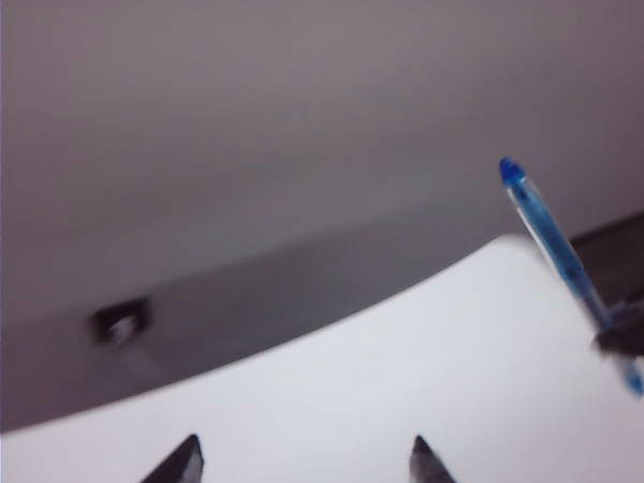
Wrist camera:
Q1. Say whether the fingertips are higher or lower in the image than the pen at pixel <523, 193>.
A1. lower

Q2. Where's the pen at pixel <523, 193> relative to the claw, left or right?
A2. right

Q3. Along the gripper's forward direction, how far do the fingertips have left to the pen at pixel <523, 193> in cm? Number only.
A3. 14.4

